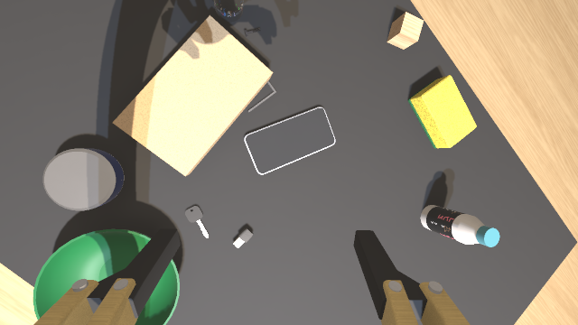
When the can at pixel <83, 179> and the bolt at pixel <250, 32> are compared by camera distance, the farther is the bolt.
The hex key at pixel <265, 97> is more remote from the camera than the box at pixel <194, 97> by 5.8 cm.
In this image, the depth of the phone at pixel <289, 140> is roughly 41.7 cm.
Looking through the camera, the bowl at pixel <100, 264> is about 36.8 cm away.
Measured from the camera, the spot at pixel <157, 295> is 38.1 cm away.
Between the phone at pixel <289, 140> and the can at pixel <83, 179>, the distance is 29.6 cm.
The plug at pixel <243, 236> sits 40.4 cm from the camera.
